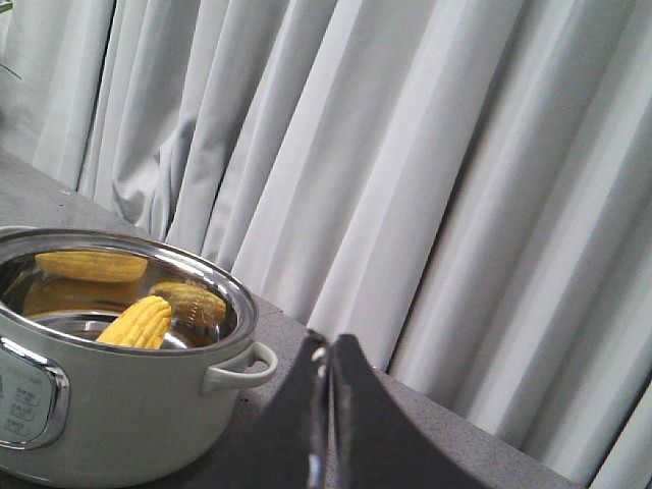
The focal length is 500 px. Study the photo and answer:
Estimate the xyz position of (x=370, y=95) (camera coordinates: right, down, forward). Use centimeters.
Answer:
(6.3, -21.8, 78.4)

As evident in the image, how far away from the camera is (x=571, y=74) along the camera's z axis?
2.143 feet

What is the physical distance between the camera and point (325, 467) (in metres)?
0.09

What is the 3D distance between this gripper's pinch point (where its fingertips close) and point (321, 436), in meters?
0.04

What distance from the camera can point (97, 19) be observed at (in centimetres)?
99.4

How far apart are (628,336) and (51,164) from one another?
3.750ft

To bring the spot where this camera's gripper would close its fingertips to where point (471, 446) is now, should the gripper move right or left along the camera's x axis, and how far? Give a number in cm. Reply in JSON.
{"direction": "right", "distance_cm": 18.2}

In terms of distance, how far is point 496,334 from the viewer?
2.395ft

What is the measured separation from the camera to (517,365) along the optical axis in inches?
27.32

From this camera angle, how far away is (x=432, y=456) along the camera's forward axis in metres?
0.07

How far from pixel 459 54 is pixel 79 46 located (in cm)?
79.0

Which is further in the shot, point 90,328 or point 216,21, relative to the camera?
point 216,21

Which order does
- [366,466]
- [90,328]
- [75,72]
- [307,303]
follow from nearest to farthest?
[366,466] < [90,328] < [307,303] < [75,72]

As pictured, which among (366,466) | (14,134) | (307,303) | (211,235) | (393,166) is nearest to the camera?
(366,466)

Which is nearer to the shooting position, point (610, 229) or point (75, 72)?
point (610, 229)

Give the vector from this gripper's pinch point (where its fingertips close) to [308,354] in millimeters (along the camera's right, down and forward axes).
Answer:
(-5, -7, -14)

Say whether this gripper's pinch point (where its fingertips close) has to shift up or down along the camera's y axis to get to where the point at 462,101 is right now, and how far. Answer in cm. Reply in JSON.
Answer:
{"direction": "up", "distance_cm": 21.4}

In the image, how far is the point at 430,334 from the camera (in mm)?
739

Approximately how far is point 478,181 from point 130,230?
0.65 m

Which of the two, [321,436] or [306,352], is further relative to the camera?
[306,352]

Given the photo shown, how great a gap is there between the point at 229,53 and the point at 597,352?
2.391 feet

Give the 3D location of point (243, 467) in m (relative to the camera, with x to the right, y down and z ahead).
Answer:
(-0.011, 0.031, 0.067)

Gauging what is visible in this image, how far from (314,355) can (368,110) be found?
0.72m

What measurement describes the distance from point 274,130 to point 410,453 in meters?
0.81

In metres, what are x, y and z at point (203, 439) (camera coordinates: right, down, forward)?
(-0.105, 0.170, 0.415)

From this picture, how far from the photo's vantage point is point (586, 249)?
2.117ft

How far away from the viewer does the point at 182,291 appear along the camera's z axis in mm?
549
